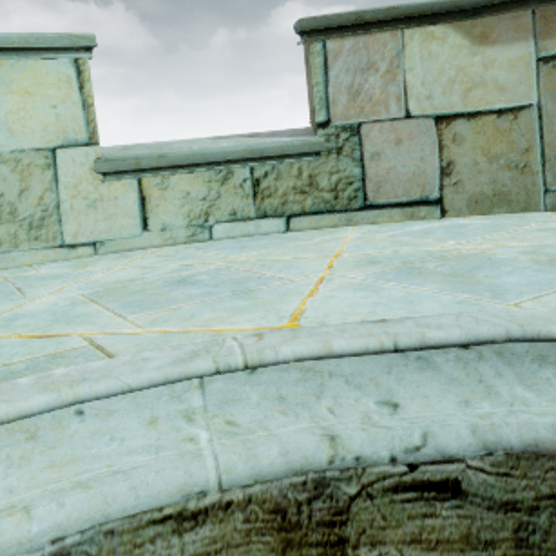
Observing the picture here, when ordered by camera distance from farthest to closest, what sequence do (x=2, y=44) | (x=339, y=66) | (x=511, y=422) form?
(x=339, y=66)
(x=2, y=44)
(x=511, y=422)

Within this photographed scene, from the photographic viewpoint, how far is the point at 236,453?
1.27 m

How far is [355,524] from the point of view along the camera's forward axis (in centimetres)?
139

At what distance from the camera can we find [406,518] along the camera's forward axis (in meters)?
1.38

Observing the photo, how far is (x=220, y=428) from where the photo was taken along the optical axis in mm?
1323

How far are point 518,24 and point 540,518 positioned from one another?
3235mm

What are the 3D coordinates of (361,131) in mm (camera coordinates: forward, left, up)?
(3912, -563, 1014)

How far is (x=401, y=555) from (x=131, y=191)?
2.99m

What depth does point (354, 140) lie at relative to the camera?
3929mm

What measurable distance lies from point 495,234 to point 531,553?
196 cm

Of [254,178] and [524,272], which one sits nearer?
[524,272]

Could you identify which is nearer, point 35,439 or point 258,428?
point 35,439

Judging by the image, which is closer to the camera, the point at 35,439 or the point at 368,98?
the point at 35,439

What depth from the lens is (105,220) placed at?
3.81 metres

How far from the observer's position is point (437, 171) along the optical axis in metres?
3.92

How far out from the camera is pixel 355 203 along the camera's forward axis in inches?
159

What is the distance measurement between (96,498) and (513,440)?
0.87 meters

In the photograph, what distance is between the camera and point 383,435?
1302 millimetres

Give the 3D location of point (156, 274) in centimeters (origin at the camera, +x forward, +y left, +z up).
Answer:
(287, 61, 3)

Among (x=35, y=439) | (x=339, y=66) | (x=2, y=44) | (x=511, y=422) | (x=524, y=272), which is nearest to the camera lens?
(x=35, y=439)

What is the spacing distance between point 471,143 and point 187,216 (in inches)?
77.8

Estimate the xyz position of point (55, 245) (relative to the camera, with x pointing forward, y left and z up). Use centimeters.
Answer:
(370, 145, 22)

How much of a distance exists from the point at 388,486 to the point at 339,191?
9.42ft
